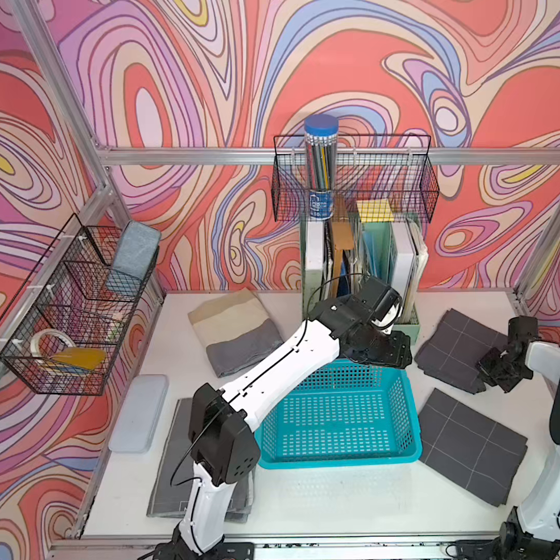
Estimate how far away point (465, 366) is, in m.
1.04
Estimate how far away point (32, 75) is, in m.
0.73
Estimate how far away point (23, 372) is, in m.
0.65
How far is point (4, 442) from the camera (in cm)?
67.0
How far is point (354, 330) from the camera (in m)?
0.57
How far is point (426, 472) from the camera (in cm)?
86.8
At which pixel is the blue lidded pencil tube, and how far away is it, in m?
(320, 129), 0.719 m
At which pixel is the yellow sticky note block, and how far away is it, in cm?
(369, 210), 93.1 cm
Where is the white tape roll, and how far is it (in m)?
(35, 345), 0.669 m
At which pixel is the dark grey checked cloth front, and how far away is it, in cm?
(479, 455), 88.4 cm
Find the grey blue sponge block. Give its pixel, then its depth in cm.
(137, 246), 82.2 cm
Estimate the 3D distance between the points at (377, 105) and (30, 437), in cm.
99.5
